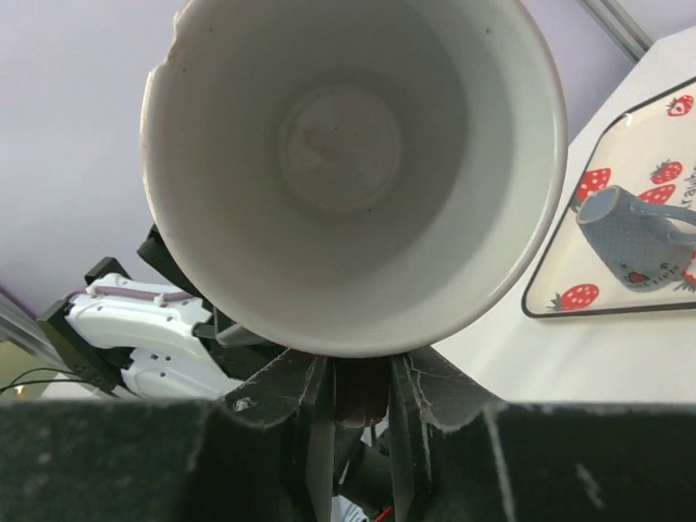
Depth check: which is nearer the camera, point [402, 201] or point [136, 71]? Reply in plain English. Answer: Point [402, 201] is the nearer one.
Estimate how far from the lens point [476, 159] is. Reply in plain English. Answer: I'd estimate 11.7 cm.
More than 7 cm between the camera and point [333, 95]? Write 1 for yes and 0 for no. Answer: 1
Give the depth of point [536, 334] relative to the camera. Reply in plain English. Answer: It's roughly 51.6 cm from the lens.
Has point [457, 201] got more than 9 cm of space between it and the camera? Write 1 for yes and 0 for no. Answer: 1
camera to point [172, 153] distance pls
Reply in plain English. Answer: That's 9.8 cm.
